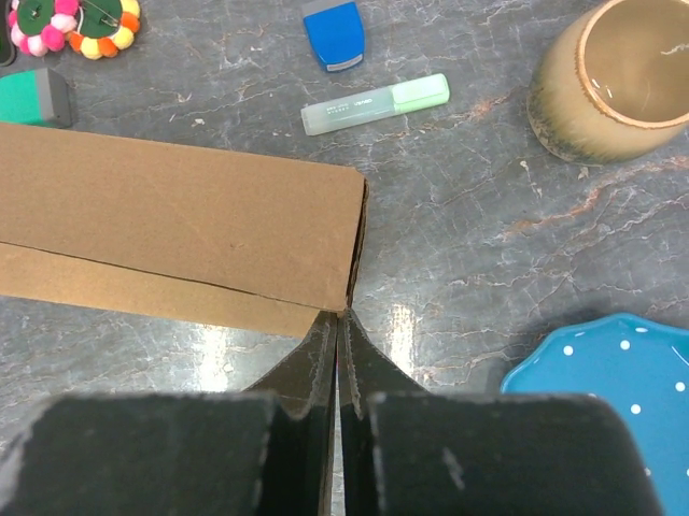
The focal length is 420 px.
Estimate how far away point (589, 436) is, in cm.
3.2
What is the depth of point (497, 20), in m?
0.341
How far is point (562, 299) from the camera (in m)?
0.330
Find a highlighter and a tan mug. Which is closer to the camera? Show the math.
Highlighter: at (426, 91), depth ≈ 32.4 cm
Tan mug: at (640, 51), depth ≈ 28.4 cm
Comparison: 28.4 < 32.4
Closer to the camera: tan mug
